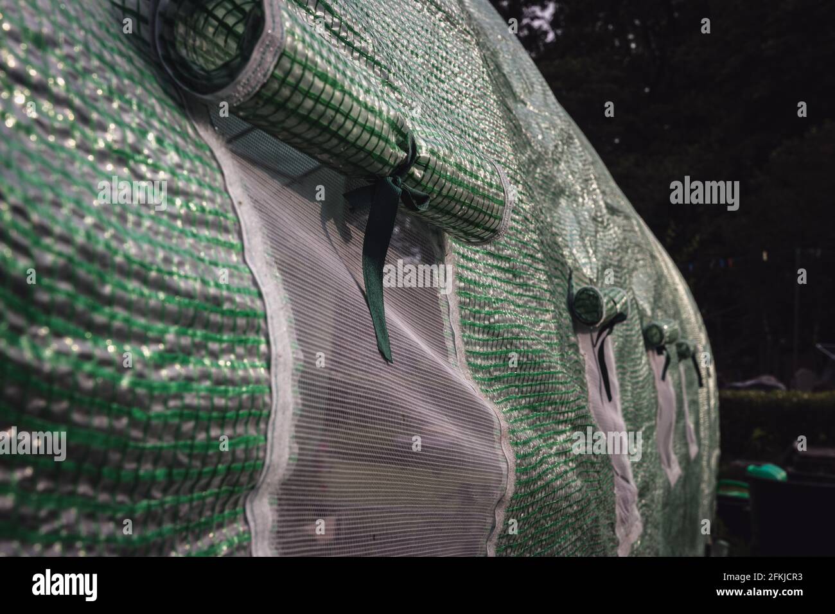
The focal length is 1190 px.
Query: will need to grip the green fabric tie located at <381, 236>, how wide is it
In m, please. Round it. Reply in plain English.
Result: The width of the green fabric tie located at <381, 236> is 0.02 metres.
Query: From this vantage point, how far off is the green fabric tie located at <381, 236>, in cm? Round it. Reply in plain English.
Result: The camera is separated from the green fabric tie located at <381, 236> by 95 centimetres.
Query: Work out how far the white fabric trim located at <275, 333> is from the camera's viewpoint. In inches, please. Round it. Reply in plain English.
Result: The camera is separated from the white fabric trim located at <275, 333> by 32 inches.
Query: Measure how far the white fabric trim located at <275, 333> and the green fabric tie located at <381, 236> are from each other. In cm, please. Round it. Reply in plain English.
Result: A straight line from the white fabric trim located at <275, 333> to the green fabric tie located at <381, 236> would be 17 centimetres long.
